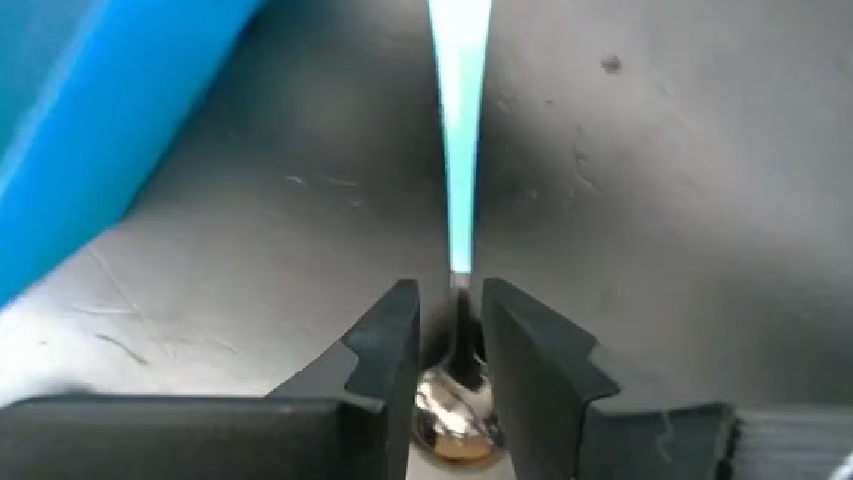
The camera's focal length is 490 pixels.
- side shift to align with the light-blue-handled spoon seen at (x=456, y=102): 4 mm right.
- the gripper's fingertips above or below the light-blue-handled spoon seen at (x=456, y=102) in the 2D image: Below.
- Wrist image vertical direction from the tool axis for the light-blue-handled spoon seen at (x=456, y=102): Up.
